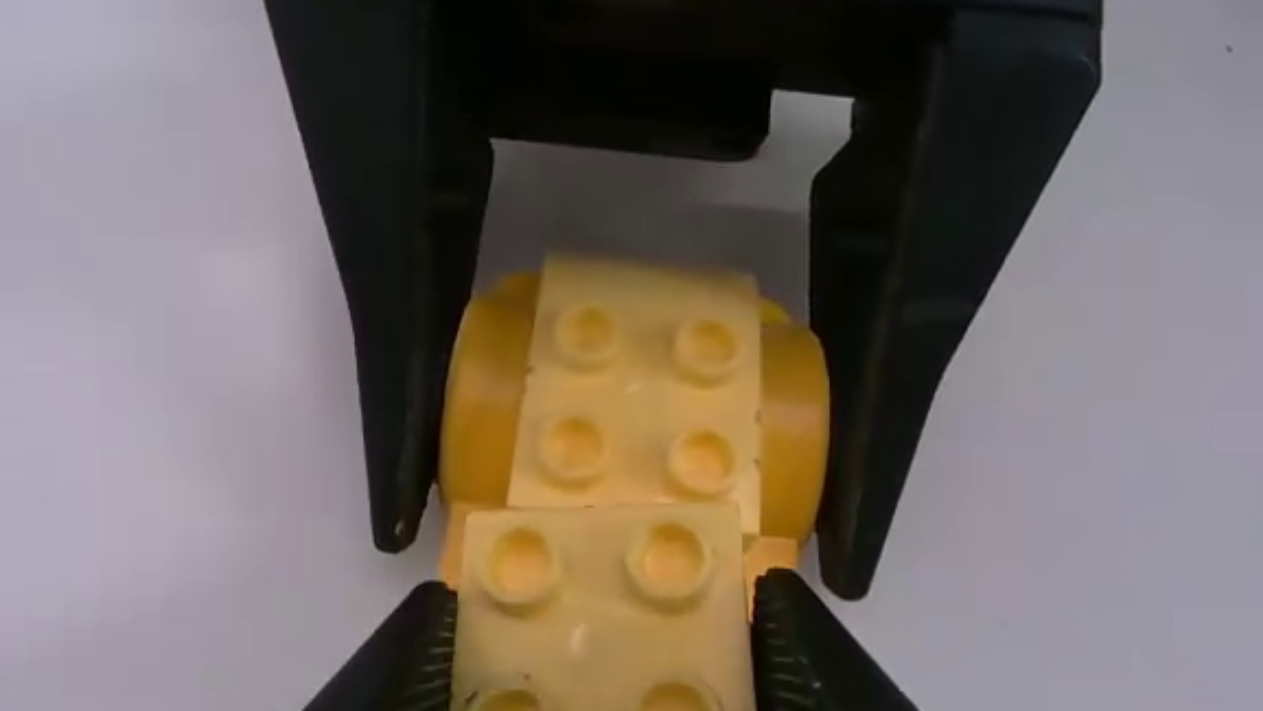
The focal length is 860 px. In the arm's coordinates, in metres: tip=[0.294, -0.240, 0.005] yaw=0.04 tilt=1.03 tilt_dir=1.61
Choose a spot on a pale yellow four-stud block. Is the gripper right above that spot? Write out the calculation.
Pale yellow four-stud block: at (598, 657)
Where the gripper would land: (607, 624)
Error right in the picture ≈ -0.001 m
Error up in the picture ≈ -0.004 m
Picture right, in the arm's axes = (cos(yaw), sin(yaw)) = (cos(0.04), sin(0.04)) = (0.999, 0.040)
Picture up, in the arm's axes = (-sin(yaw), cos(yaw)) = (-0.040, 0.999)
Move = error right × picture right + error up × picture up = -0.001 × (0.999, 0.040) + (-0.004) × (-0.040, 0.999) = (-0.001, -0.004) m
Goal = tip + move = (0.294, -0.240) + (-0.001, -0.004) = (0.293, -0.244) m
Distance to move = √((-0.001)² + (-0.004)²) = 0.004 m
Lined up (within 0.02 m)? 0.004 < 0.02, so yes
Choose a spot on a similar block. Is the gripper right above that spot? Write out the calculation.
Similar block: at (635, 370)
Where the gripper would land: (607, 624)
Error right in the picture ≈ 0.003 m
Error up in the picture ≈ 0.034 m
Picture right, in the arm's axes = (cos(yaw), sin(yaw)) = (cos(0.04), sin(0.04)) = (0.999, 0.040)
Picture up, in the arm's axes = (-sin(yaw), cos(yaw)) = (-0.040, 0.999)
Move = error right × picture right + error up × picture up = 0.003 × (0.999, 0.040) + 0.034 × (-0.040, 0.999) = (0.002, 0.034) m
Goal = tip + move = (0.294, -0.240) + (0.002, 0.034) = (0.296, -0.206) m
Distance to move = √(0.002² + 0.034²) = 0.034 m
Lined up (within 0.02 m)? 0.034 ≥ 0.02, so no
